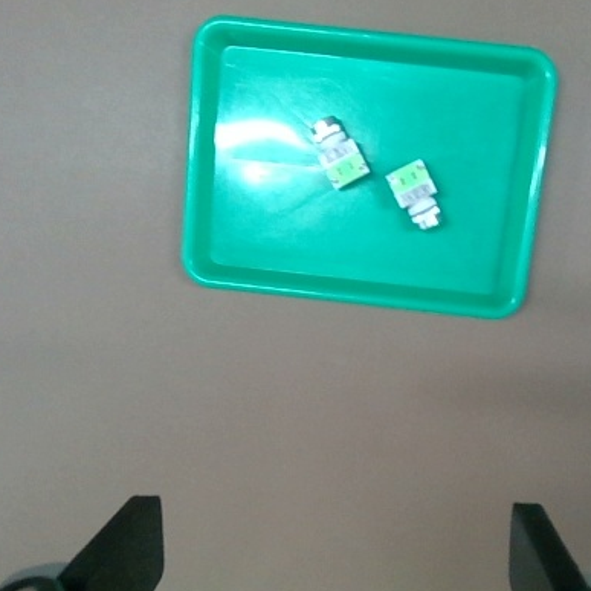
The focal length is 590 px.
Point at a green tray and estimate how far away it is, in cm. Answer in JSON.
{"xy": [463, 107], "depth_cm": 57.0}
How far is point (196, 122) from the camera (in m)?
0.563
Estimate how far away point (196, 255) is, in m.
0.590
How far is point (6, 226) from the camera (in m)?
0.605
